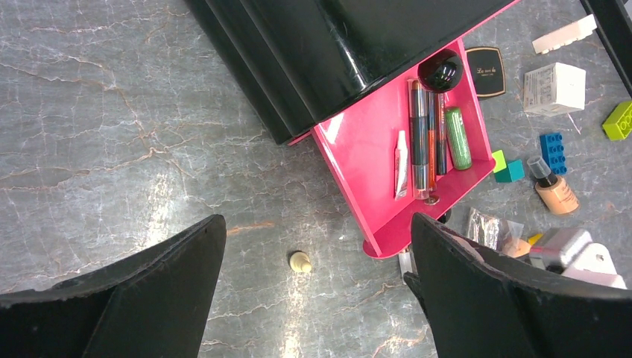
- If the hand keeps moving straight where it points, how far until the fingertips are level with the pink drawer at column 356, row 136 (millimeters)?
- Something like 141 millimeters.
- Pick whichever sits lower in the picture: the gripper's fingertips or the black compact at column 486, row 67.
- The gripper's fingertips are lower in the picture.
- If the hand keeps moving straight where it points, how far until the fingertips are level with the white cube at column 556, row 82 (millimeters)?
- Something like 284 millimeters.
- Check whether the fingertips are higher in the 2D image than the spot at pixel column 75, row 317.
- Yes.
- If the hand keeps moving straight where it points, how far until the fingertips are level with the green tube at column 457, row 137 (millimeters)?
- Something like 169 millimeters.
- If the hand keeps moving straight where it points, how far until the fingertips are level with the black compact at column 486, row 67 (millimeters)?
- Something like 295 millimeters.
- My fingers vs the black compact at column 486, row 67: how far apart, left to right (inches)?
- About 8.6 inches to the right, I think.
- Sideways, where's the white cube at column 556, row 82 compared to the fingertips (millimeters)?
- About 314 millimeters to the right, I think.
